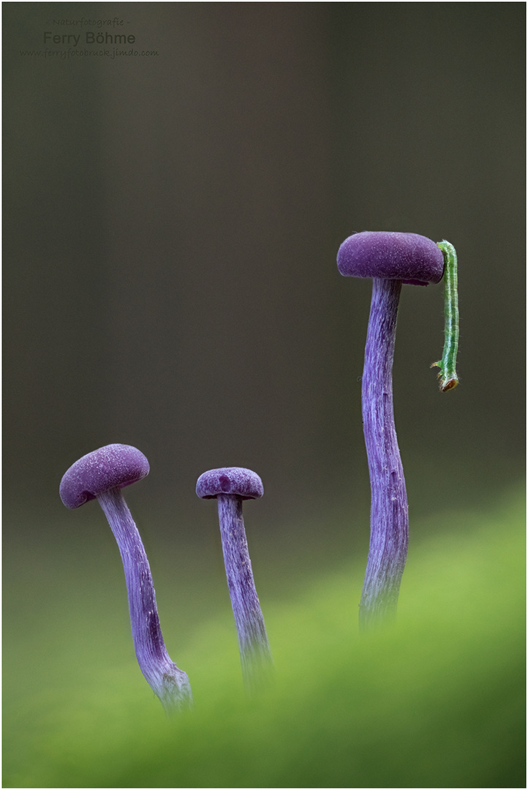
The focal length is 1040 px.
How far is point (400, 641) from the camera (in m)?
0.089
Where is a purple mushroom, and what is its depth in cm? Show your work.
Location: (378, 401)
Opposite edges: (381, 619), (387, 234)
Size in pixels = √((387 - 381)² + (619 - 234)²) = 385 px
Actual size ≈ 5.7 cm
Distance from the camera = focal length × actual size / size in pixels = 1040 × 5.7 / 385 = 15.4 cm
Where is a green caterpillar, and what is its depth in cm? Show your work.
Location: (450, 320)
Opposite edges: (445, 391), (450, 244)
Size in pixels = √((450 - 445)² + (391 - 244)²) = 147 px
Actual size ≈ 2.2 cm
Distance from the camera = focal length × actual size / size in pixels = 1040 × 2.2 / 147 = 15.6 cm
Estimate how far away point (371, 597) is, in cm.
15.3
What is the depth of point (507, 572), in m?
0.091
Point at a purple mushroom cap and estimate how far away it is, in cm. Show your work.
Location: (391, 257)
Opposite edges: (338, 252), (444, 262)
Size in pixels = √((444 - 338)² + (262 - 252)²) = 106 px
Actual size ≈ 1.5 cm
Distance from the camera = focal length × actual size / size in pixels = 1040 × 1.5 / 106 = 14.7 cm
